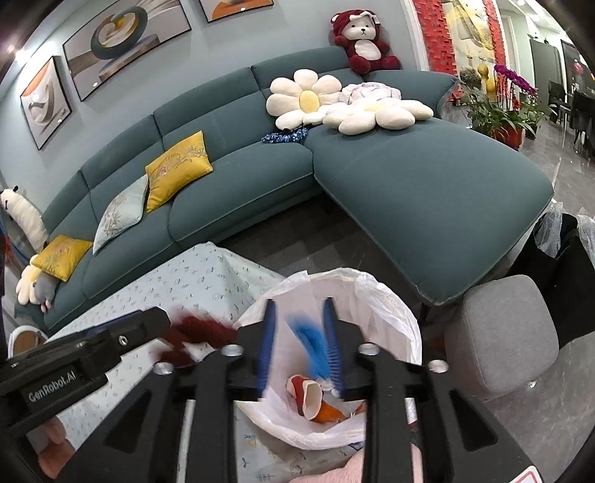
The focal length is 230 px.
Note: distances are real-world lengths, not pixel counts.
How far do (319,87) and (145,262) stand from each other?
54.47 inches

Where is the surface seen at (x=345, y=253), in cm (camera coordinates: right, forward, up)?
(20.3, 99.8, -1.4)

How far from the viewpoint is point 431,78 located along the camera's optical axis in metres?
0.881

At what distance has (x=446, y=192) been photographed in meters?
0.481

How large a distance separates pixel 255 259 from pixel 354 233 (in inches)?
19.52

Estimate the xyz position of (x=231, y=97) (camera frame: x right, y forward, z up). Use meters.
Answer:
(-0.429, 1.195, 0.973)

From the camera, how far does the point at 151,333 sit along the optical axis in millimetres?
109

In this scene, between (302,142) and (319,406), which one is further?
(302,142)

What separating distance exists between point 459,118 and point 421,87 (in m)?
0.573

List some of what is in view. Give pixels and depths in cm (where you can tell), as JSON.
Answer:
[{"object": "white bag", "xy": [387, 297], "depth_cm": 29.4}, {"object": "blue ribbon", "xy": [312, 346]}, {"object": "scrunchie", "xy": [197, 334]}, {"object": "grey stool", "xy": [510, 334]}]

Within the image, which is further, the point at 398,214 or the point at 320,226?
the point at 320,226

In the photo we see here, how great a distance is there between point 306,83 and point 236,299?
1.357 meters

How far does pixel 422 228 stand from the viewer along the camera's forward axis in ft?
1.505

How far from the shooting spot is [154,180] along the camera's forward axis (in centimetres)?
103.2

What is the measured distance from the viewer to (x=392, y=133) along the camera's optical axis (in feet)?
2.411

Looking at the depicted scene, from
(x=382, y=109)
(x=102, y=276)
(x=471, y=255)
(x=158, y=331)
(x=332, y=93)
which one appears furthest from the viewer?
(x=332, y=93)

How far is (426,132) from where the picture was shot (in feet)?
2.296

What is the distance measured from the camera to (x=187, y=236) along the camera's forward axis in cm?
90.4
